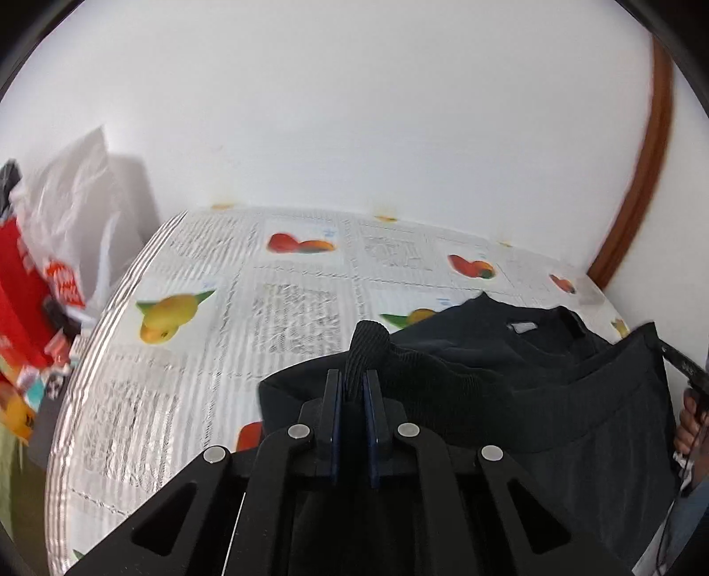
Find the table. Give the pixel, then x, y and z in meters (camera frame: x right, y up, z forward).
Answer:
(186, 354), at (-0.124, -0.037, 0.176)

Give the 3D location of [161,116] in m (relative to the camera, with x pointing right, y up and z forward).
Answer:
(-0.255, 0.255, 0.231)

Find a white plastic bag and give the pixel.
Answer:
[75, 208]

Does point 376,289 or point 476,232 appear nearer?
point 376,289

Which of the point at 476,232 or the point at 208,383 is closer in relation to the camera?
the point at 208,383

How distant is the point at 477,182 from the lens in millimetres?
348

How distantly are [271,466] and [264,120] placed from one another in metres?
0.36

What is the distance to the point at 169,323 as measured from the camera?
0.623 ft

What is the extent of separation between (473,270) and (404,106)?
0.784 ft

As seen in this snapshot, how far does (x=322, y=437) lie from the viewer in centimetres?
7.5

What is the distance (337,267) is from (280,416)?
18.2 cm

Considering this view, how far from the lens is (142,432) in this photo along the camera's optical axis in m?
0.13

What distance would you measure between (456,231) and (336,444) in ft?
1.36

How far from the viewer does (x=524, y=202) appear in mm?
363

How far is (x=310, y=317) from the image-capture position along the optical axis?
0.23 meters

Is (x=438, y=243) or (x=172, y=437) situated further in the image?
(x=438, y=243)

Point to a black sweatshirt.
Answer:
[509,367]

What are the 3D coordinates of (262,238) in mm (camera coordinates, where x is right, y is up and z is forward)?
(-102, 78, 297)

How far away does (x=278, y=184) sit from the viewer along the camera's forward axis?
0.34 metres

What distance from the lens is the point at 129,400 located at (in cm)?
13.6
